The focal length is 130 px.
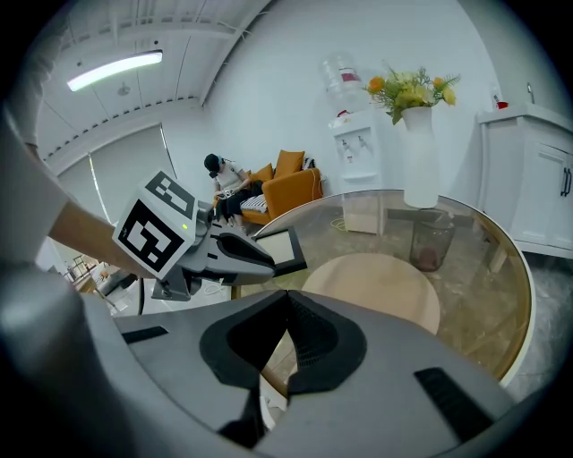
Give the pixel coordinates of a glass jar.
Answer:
[432, 239]

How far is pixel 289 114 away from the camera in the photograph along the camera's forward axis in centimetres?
119.7

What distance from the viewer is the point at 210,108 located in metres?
2.15

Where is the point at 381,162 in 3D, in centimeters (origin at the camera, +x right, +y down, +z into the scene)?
(56.9, -36.3, 69.5)

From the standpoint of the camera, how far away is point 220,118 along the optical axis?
2.08 metres

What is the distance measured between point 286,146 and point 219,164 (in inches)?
30.34

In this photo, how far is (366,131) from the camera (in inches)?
25.01

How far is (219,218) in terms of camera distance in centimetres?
140.5

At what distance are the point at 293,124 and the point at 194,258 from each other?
154.6 centimetres

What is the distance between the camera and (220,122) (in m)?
2.13

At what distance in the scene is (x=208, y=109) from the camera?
221.7 centimetres

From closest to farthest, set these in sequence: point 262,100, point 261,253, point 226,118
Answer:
point 261,253
point 262,100
point 226,118

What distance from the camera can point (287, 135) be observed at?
1353mm

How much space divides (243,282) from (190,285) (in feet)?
0.22

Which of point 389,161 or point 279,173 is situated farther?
point 279,173

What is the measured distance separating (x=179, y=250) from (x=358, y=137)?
0.94 meters

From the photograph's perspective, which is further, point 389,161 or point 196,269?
point 389,161

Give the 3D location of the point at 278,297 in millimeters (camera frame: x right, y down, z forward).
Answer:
(-8, 58, 95)
